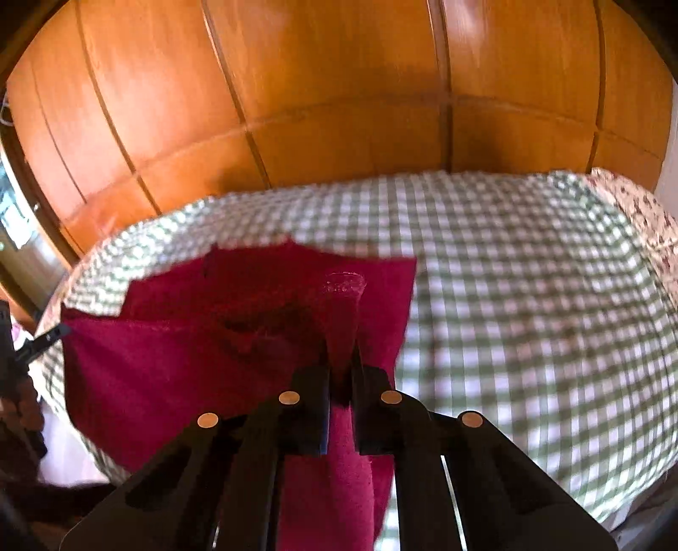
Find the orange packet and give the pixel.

not in frame

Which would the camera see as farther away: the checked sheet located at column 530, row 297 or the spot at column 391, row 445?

the checked sheet located at column 530, row 297

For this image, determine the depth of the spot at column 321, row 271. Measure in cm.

30.1 cm

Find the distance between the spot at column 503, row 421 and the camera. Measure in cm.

16.5 cm

